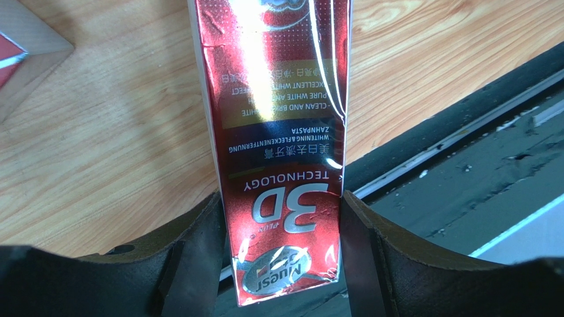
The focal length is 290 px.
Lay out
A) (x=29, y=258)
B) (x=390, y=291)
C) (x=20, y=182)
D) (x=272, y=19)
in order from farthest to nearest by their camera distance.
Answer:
(x=20, y=182), (x=272, y=19), (x=390, y=291), (x=29, y=258)

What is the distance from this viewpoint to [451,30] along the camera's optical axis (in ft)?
0.562

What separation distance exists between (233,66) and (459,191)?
8.36 inches

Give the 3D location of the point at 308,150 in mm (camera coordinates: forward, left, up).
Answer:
(119, -9, 5)

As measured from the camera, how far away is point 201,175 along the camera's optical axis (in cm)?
15.7

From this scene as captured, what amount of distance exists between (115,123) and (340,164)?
0.347 ft

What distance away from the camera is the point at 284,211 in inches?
4.95

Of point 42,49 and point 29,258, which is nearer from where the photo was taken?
point 29,258

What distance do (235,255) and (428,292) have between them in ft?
0.292

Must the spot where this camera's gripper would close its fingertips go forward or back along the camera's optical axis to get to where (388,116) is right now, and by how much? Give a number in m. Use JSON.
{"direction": "forward", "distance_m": 0.032}

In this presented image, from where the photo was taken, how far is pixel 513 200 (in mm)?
254

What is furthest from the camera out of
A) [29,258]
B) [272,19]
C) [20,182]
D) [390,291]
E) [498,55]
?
[498,55]

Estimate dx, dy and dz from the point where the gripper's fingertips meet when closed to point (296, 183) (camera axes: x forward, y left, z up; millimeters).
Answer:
(-26, -5, 9)

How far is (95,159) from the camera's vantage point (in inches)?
5.36

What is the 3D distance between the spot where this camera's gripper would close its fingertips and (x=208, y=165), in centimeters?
4.5

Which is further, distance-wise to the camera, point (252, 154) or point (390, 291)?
point (252, 154)

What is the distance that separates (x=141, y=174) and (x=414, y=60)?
16.8 cm

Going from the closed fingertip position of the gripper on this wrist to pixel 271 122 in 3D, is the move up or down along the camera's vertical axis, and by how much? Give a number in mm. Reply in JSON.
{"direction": "up", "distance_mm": 34}

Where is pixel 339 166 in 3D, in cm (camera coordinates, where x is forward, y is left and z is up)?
(12.6, -2.3, -0.2)

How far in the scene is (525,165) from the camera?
24.1cm

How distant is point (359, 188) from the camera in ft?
0.683

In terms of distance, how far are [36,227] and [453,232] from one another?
0.945ft

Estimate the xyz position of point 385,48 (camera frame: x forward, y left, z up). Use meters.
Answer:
(0.162, -0.057, 0.064)

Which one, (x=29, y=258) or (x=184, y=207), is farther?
(x=184, y=207)

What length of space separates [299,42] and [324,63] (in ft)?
0.041

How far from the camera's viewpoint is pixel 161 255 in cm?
6.7

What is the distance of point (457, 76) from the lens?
187 millimetres
